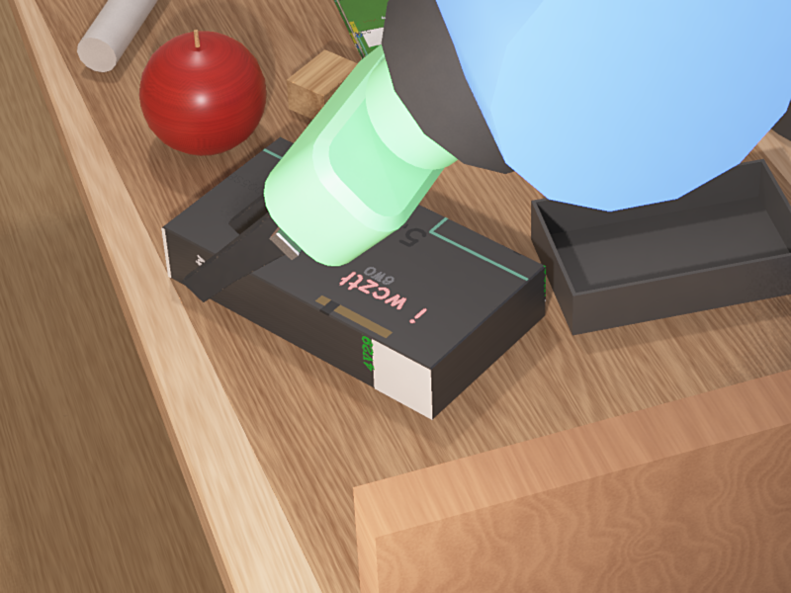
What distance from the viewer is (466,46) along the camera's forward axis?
0.76 meters

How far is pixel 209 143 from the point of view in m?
1.27

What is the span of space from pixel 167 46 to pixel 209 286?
0.35 meters

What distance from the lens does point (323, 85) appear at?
1.31 metres

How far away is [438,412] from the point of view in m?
1.14

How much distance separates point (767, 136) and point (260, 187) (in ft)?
0.96

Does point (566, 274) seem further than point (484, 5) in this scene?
Yes

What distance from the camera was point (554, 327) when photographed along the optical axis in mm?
1187

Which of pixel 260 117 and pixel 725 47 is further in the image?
pixel 260 117

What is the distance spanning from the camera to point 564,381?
115.7 cm

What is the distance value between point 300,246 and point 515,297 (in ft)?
1.00

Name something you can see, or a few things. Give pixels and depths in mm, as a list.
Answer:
- tray (667, 251): 1223 mm
- box (378, 302): 1152 mm

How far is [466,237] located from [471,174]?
0.335ft

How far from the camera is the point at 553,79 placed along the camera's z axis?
73.7cm

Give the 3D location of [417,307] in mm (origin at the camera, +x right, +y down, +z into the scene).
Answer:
(11, 6, 1148)

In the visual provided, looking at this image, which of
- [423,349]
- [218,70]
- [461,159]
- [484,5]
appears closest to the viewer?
[484,5]

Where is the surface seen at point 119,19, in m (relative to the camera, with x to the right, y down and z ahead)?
(-0.164, -0.165, 1.363)

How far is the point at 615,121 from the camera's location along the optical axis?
2.478 ft
